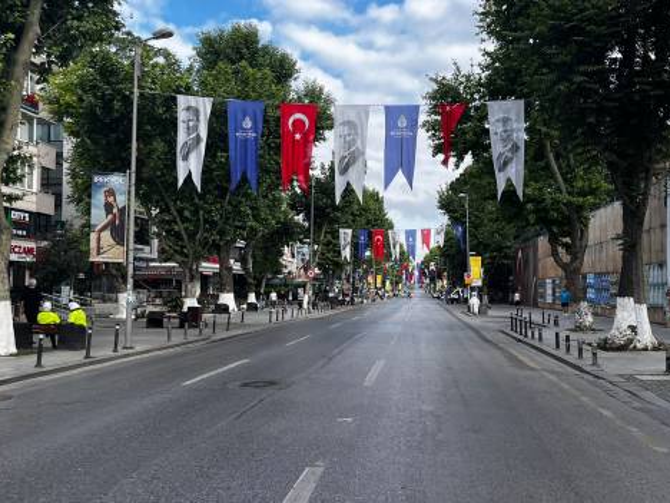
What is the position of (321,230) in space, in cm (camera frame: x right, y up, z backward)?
(-129, 208, -7113)

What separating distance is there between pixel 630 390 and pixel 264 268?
5887 cm

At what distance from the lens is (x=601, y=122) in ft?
67.1

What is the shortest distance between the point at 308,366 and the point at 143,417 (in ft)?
23.0

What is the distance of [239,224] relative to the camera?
37553 millimetres

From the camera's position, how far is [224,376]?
1493cm

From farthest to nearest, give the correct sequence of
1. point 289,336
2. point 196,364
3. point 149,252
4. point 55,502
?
point 149,252 > point 289,336 > point 196,364 > point 55,502

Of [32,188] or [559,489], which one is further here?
[32,188]

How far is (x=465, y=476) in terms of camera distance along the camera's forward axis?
265 inches

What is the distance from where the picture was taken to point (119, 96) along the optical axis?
3294cm

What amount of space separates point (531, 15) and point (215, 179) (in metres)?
19.0

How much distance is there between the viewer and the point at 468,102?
29.8 m

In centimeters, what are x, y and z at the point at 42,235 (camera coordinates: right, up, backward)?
(-1930, 104, -4962)

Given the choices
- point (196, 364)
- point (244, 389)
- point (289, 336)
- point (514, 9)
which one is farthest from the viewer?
point (289, 336)

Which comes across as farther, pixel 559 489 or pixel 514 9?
pixel 514 9

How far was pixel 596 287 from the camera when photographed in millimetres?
48883

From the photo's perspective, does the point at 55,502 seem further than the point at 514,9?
No

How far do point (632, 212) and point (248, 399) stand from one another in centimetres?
1481

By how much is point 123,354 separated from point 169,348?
10.7 feet

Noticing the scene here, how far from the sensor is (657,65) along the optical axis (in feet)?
63.7

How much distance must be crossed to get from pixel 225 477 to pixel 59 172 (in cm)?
5757

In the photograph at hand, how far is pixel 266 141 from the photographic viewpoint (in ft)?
116

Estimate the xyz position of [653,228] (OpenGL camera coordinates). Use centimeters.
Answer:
(1639, 118, -3688)
